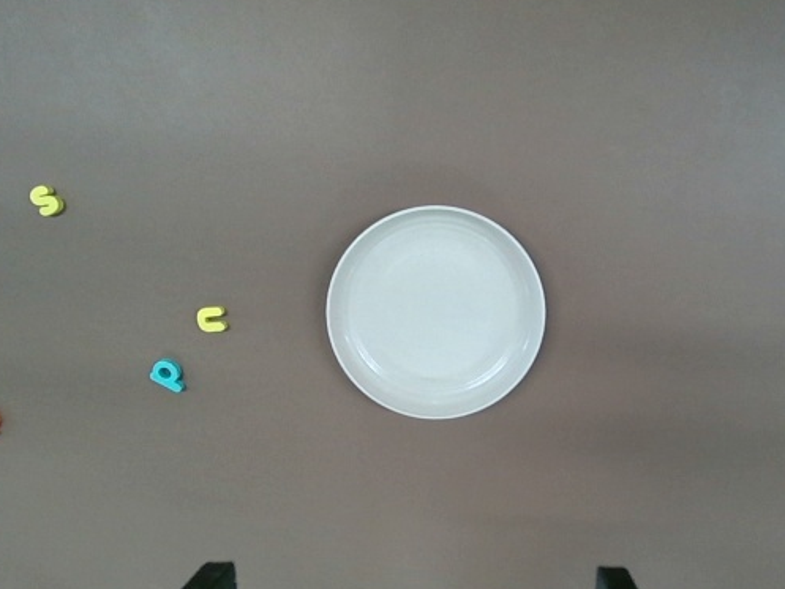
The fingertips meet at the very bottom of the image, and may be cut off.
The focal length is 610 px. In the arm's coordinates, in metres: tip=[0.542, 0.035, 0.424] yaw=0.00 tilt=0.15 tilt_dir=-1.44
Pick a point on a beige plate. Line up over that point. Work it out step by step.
Beige plate: at (438, 311)
Where the gripper would land: (436, 304)
Offset right in the image ≈ 0.002 m
Offset up in the image ≈ -0.007 m
Image right, in the arm's axes = (cos(yaw), sin(yaw)) = (cos(0.00), sin(0.00)) = (1.000, 0.000)
Image up, in the arm's axes = (-sin(yaw), cos(yaw)) = (0.000, 1.000)
Move = offset right × image right + offset up × image up = 0.002 × (1.000, 0.000) + (-0.007) × (0.000, 1.000) = (0.002, -0.007) m
Target = tip + move = (0.542, 0.035) + (0.002, -0.007) = (0.544, 0.028) m
Distance to move = √(0.002² + (-0.007)²) = 0.007 m
Already lined up (within 0.02 m)? 0.007 < 0.02, so yes
